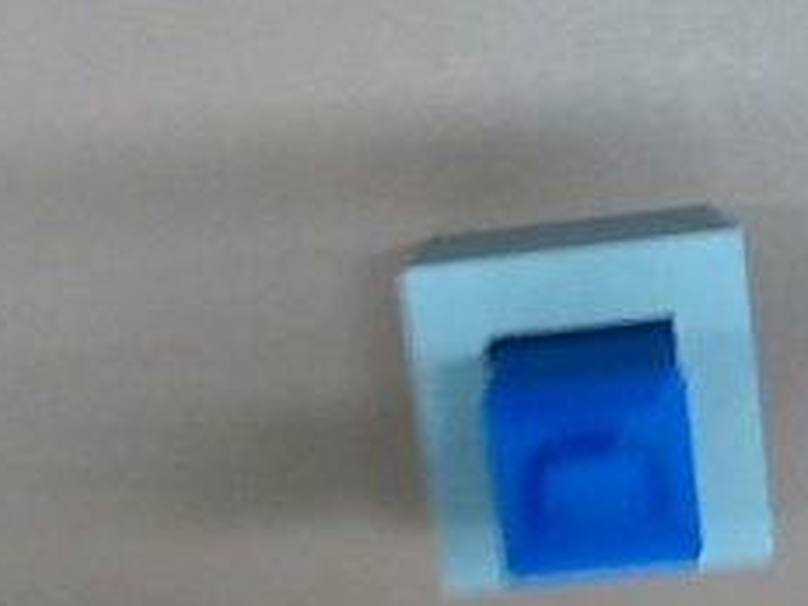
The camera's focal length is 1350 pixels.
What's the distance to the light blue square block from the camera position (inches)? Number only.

14.2

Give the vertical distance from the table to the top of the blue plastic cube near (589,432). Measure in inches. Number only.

5.3

